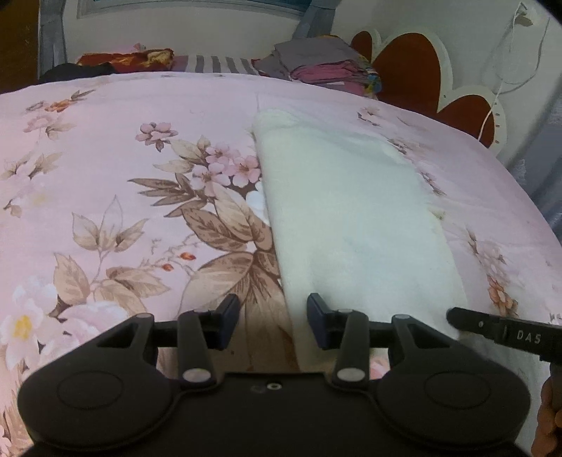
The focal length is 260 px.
Check whether the distance from the camera to the point at 102,93 is below 10 cm.
no
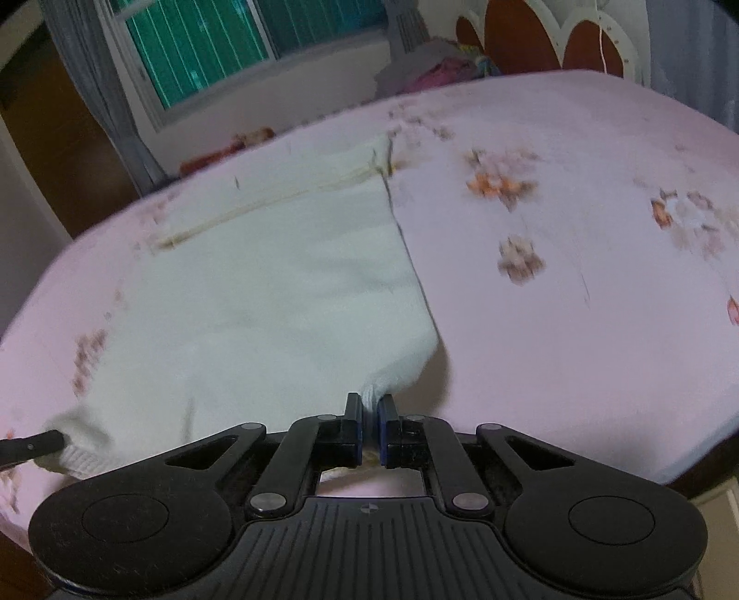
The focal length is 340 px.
Check whether the distance from the camera to the point at 268,290 is below 17 cm.
no
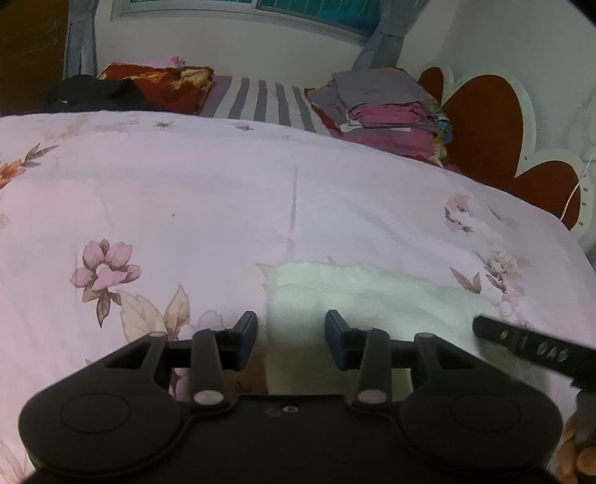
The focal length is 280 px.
Check whether the distance from the camera to the point at 300,264 is below 47 cm.
yes
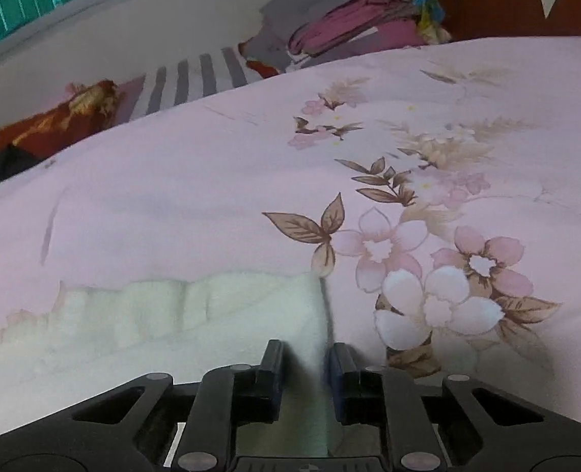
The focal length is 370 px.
Check whether the distance from the camera to the point at 199,30 is below 80 cm.
no
